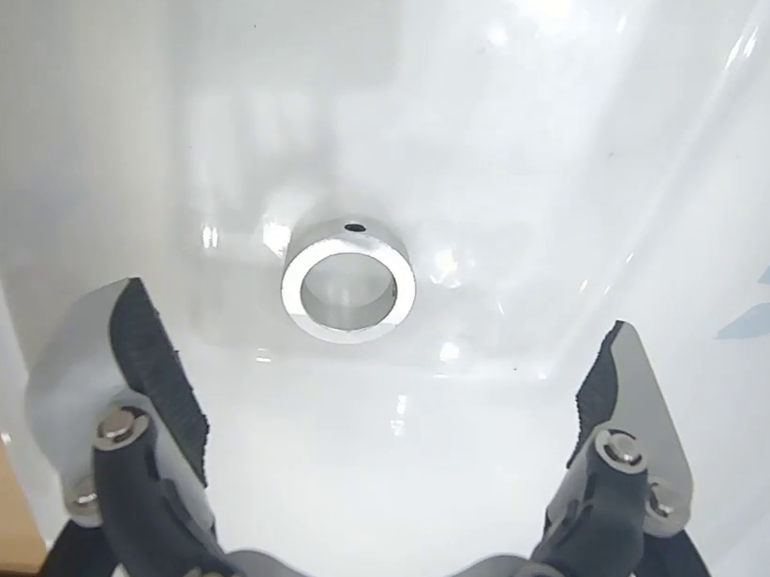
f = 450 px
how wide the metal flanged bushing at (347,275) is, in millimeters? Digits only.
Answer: 50
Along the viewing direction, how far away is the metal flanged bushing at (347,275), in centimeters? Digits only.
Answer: 17.3
